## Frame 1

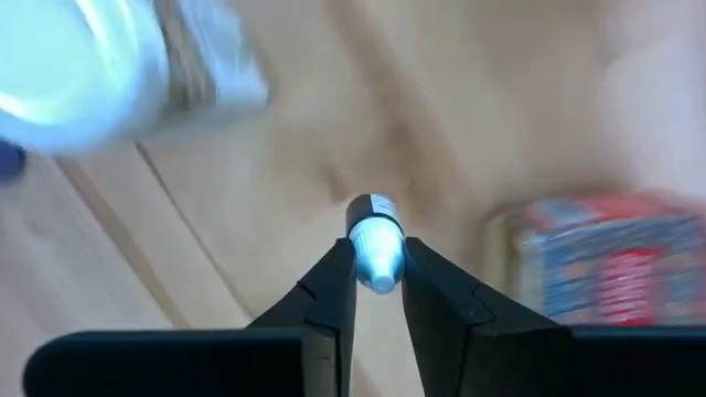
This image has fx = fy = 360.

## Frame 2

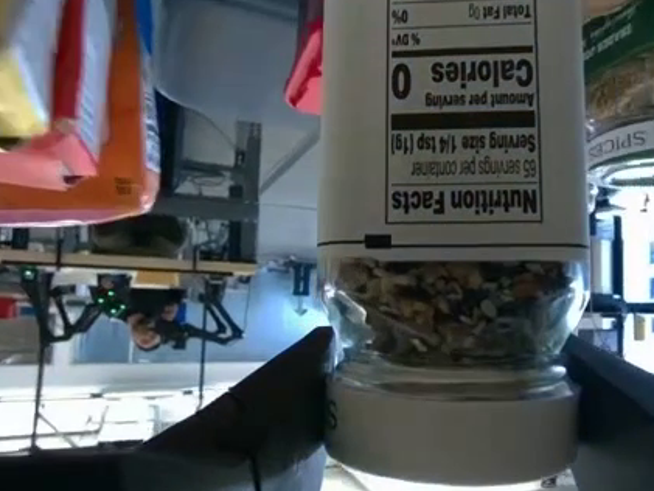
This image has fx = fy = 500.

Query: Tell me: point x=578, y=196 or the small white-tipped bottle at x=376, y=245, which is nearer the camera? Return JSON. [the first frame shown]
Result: {"answer": "small white-tipped bottle at x=376, y=245"}
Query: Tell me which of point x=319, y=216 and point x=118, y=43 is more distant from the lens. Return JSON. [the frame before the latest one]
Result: {"answer": "point x=319, y=216"}
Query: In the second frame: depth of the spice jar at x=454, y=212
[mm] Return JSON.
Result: {"answer_mm": 72}
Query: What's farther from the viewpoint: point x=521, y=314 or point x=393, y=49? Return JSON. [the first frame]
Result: {"answer": "point x=393, y=49"}
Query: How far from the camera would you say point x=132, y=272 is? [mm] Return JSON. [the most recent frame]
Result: {"answer_mm": 2730}
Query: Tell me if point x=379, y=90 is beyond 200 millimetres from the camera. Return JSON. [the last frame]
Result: {"answer": false}
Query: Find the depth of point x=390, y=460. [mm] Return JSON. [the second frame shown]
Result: {"answer_mm": 73}
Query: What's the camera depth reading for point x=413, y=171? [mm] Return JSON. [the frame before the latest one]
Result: {"answer_mm": 183}
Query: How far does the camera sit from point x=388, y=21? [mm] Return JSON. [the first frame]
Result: {"answer_mm": 165}
